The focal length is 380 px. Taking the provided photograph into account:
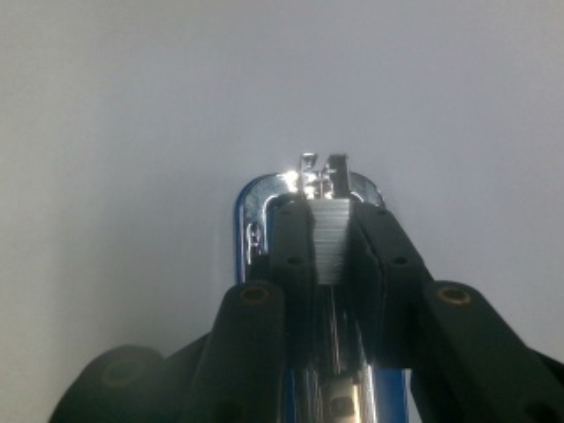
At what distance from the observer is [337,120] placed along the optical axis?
16.6cm

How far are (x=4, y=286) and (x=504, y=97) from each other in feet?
0.726

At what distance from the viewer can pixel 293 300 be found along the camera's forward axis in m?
0.074

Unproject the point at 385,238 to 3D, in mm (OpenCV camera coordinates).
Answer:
(22, 6, 82)

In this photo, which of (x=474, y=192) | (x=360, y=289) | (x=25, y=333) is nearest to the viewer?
(x=360, y=289)

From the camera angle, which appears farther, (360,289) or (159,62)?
(159,62)

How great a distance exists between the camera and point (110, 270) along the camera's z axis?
143 mm

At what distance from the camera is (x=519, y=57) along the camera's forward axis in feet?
0.596

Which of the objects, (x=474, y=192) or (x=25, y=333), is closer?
(x=25, y=333)

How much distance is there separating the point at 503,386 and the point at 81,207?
148mm

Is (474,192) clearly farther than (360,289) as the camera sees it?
Yes

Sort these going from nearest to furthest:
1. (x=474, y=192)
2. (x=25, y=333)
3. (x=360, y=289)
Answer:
(x=360, y=289), (x=25, y=333), (x=474, y=192)

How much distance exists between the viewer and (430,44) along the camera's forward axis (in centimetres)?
18.1

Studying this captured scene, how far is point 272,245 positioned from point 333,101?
4.18 inches

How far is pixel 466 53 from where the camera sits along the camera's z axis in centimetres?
18.0

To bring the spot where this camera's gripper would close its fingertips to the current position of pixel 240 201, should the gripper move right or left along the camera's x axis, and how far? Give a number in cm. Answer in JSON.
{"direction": "left", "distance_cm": 2.8}

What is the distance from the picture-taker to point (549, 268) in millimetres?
151

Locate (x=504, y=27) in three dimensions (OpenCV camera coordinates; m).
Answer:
(0.112, -0.092, 0.187)

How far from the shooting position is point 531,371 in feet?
0.165

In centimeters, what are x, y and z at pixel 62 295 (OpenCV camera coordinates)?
(-7.9, 3.0, 14.0)

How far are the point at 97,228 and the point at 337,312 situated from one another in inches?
3.99

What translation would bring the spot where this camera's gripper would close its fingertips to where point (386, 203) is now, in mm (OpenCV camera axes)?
(30, -10, 44)

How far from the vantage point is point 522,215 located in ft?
0.517

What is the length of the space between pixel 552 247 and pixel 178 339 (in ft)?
0.501

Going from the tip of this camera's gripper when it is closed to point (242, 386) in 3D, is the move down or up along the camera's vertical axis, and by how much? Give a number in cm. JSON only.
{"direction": "down", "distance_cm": 1.7}

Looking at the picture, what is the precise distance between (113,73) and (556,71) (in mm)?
207

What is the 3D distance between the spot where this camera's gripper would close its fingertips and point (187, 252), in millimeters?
60
